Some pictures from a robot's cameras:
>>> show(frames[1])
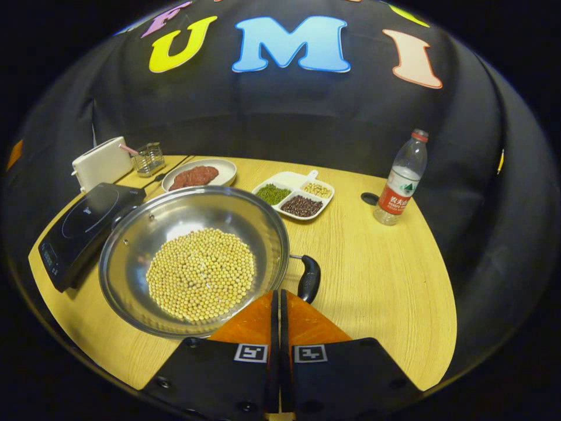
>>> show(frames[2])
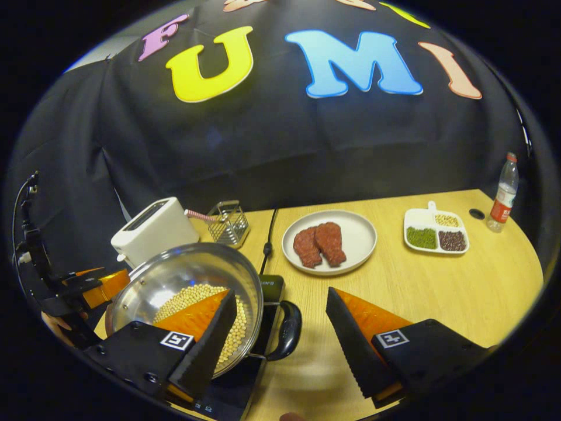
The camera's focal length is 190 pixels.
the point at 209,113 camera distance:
48.4 centimeters.
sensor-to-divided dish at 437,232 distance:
31.3 centimeters.
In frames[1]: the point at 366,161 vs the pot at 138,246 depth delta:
30.2 centimeters.
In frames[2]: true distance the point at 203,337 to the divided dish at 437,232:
46.1 centimeters.
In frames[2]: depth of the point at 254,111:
47.0 centimeters.
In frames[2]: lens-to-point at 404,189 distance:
50.6 centimeters.
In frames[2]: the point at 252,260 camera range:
40.4 centimeters.
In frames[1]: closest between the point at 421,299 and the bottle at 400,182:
The point at 421,299.
